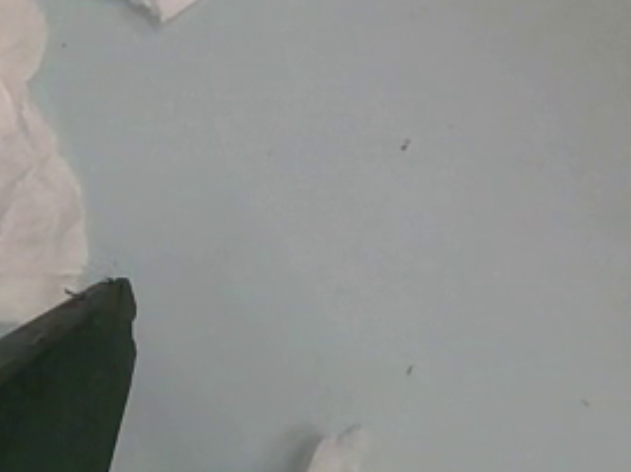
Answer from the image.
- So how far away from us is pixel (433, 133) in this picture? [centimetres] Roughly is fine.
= 29
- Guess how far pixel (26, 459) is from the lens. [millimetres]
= 109
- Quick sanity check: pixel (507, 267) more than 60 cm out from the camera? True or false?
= false
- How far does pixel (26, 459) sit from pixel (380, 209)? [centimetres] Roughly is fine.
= 19
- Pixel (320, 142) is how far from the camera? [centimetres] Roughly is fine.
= 29
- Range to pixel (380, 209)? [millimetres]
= 288
